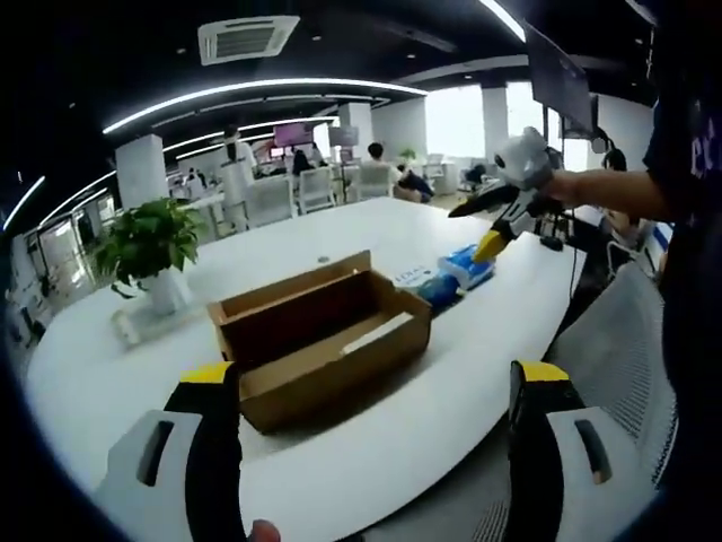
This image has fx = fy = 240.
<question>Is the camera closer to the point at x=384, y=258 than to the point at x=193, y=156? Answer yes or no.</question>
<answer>yes</answer>
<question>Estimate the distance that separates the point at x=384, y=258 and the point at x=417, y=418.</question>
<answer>478mm</answer>
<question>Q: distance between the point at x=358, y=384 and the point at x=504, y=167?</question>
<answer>360mm</answer>
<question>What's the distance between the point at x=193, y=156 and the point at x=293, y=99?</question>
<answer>3231mm</answer>
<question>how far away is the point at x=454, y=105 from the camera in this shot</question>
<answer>4567mm</answer>
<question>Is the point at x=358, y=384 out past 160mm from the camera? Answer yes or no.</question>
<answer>yes</answer>
